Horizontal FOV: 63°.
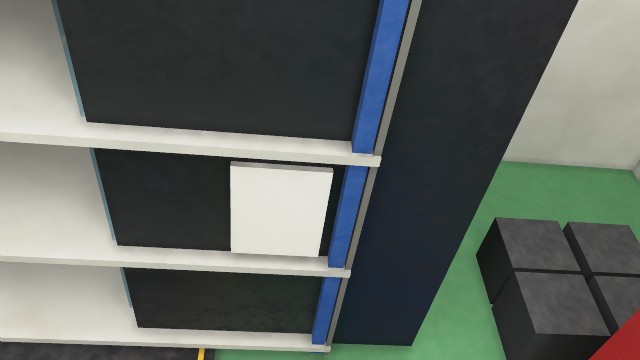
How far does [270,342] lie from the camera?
203.7 cm

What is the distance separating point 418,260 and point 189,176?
808 mm

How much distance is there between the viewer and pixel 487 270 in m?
2.42

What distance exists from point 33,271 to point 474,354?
1.85 metres

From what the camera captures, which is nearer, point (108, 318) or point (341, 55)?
point (341, 55)

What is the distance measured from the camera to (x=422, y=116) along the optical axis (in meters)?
1.33

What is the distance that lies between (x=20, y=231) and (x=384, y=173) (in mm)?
1164

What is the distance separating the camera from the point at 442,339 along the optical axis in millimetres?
2212

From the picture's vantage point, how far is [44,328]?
197.2 cm

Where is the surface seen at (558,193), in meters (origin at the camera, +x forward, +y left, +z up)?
(2.963, -1.354, -0.077)

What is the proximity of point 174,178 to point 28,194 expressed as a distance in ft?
2.17

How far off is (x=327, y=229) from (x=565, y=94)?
6.018 ft

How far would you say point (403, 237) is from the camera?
1669 millimetres

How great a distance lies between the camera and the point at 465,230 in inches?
65.03

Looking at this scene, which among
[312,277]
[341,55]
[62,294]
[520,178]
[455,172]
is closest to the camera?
[341,55]

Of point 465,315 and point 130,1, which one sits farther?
point 465,315

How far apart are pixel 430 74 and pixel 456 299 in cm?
142.2

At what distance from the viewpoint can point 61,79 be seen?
1427 millimetres

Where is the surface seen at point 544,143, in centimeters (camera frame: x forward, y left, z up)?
(302.7, -130.3, 21.2)

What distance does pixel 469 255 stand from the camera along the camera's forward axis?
2.56 metres

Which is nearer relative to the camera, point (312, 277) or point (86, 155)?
point (312, 277)

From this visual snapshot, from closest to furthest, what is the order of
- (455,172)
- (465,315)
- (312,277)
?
1. (455,172)
2. (312,277)
3. (465,315)

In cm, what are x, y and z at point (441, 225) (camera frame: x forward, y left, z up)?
(163.2, -38.0, -14.2)
